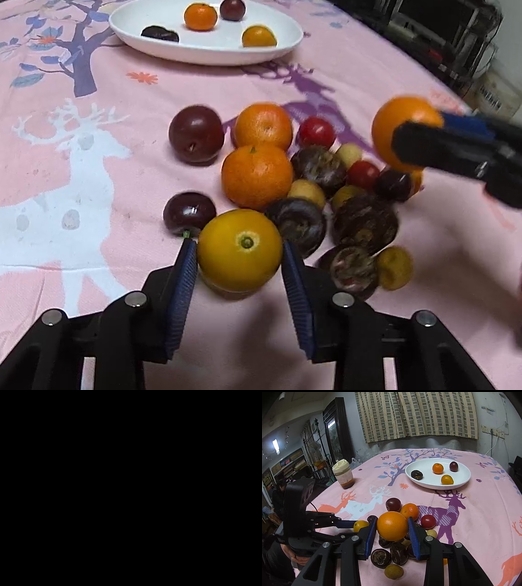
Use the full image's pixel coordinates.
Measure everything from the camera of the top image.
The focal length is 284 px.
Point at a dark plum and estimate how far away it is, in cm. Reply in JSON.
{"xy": [189, 212], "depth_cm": 14.7}
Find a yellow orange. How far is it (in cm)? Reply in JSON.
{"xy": [240, 248], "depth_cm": 10.4}
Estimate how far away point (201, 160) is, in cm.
19.1
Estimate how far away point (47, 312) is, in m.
0.063
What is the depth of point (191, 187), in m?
0.183
